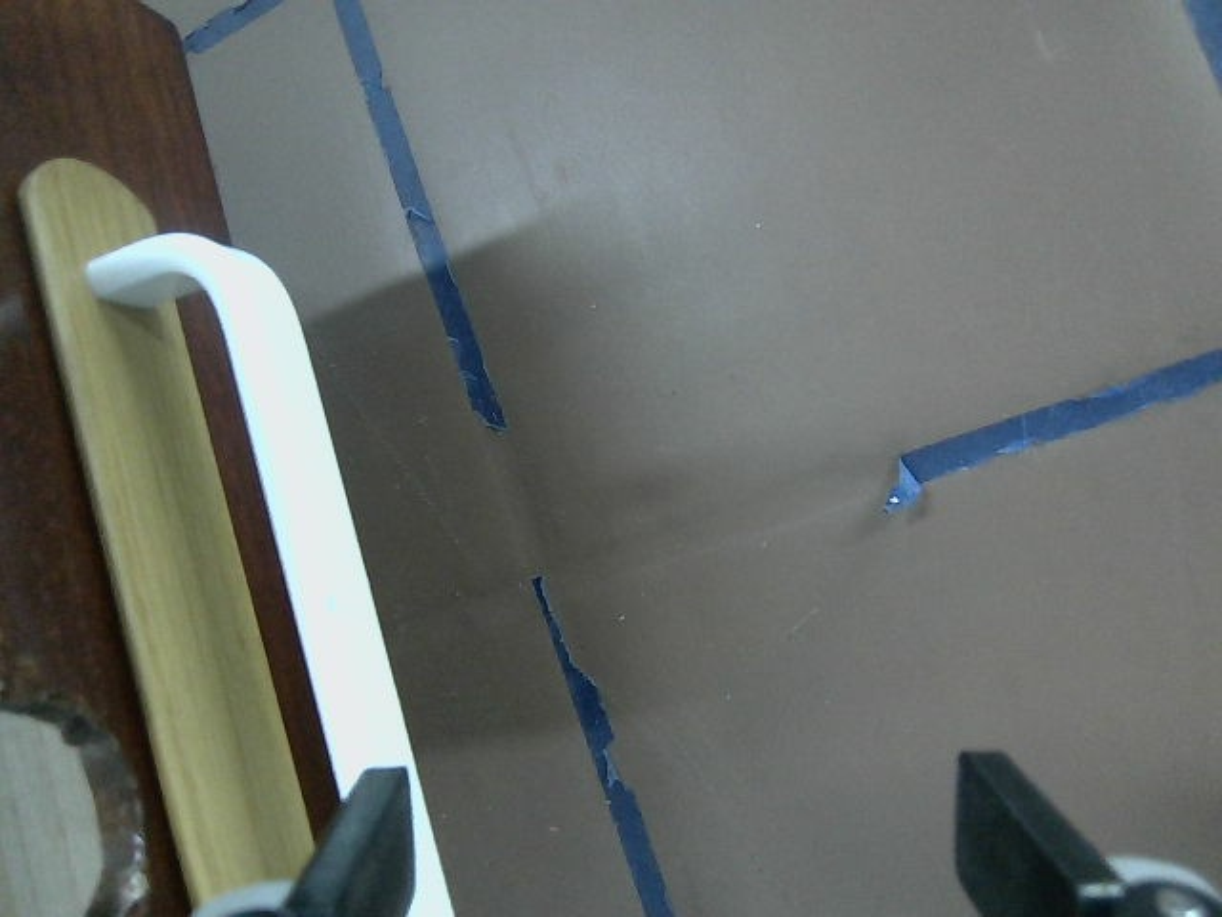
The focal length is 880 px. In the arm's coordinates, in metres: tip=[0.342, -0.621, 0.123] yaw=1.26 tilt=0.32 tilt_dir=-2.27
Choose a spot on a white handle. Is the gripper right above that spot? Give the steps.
White handle: pixel (159, 268)
Going straight down, the gripper lands at: (772, 653)
Gap right in the picture ≈ -0.082 m
Gap up in the picture ≈ 0.093 m
Picture right, in the arm's axes = (cos(yaw), sin(yaw)) = (cos(1.26), sin(1.26)) = (0.306, 0.952)
Picture up, in the arm's axes = (-sin(yaw), cos(yaw)) = (-0.952, 0.306)
Move = gap right * picture right + gap up * picture up = -0.082 * (0.306, 0.952) + 0.093 * (-0.952, 0.306) = (-0.114, -0.050) m
Target = tip + move = (0.342, -0.621) + (-0.114, -0.050) = (0.228, -0.671) m
Length of the move = sqrt((-0.114)^2 + (-0.050)^2) = 0.124 m
Lined up (within 0.02 m)? 0.124 >= 0.02, so no
